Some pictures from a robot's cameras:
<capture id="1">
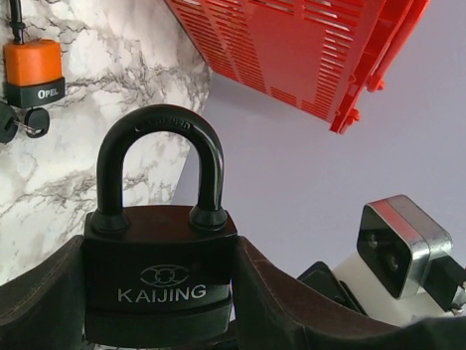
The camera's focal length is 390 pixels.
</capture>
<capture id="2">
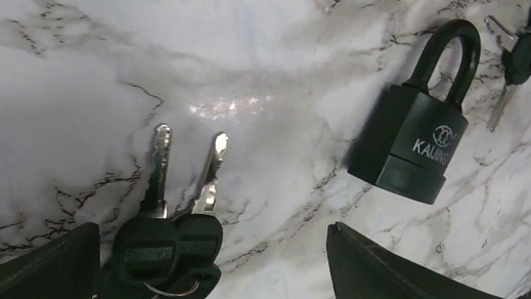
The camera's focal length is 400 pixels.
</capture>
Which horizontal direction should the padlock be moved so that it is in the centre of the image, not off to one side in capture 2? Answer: Left.
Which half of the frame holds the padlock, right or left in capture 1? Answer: Left.
